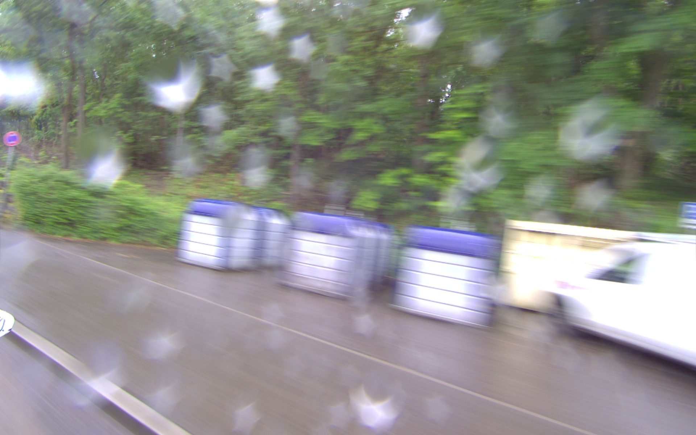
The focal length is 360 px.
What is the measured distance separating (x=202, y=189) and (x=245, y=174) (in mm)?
3338

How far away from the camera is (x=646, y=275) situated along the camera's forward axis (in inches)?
222

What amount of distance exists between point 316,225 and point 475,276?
3377 millimetres

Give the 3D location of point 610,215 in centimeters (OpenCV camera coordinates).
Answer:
(885, -39, 1213)

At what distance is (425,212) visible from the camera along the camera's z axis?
50.7 ft

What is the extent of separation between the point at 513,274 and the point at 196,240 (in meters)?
7.98

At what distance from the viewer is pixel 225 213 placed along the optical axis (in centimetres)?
870

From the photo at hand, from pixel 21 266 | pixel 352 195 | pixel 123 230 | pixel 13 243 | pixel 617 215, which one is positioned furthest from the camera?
pixel 352 195

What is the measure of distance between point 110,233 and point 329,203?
954 cm

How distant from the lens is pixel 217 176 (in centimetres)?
1874

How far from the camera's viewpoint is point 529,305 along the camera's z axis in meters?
8.81

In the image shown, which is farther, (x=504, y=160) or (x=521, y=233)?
(x=504, y=160)

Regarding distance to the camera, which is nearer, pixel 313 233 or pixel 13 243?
pixel 313 233

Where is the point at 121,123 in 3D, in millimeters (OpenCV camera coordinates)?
(-12538, -5504, 19629)

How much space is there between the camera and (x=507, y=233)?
12.9 m

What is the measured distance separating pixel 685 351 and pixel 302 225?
21.5ft

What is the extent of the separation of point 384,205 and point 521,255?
8638mm

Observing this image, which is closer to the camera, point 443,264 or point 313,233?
point 443,264

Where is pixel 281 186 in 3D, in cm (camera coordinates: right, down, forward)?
(-381, -217, 2001)

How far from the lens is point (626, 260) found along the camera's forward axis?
5.90 meters

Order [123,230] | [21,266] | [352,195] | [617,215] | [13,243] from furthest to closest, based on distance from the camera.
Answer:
[352,195], [617,215], [123,230], [13,243], [21,266]

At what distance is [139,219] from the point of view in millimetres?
11453

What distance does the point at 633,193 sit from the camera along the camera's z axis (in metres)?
14.3
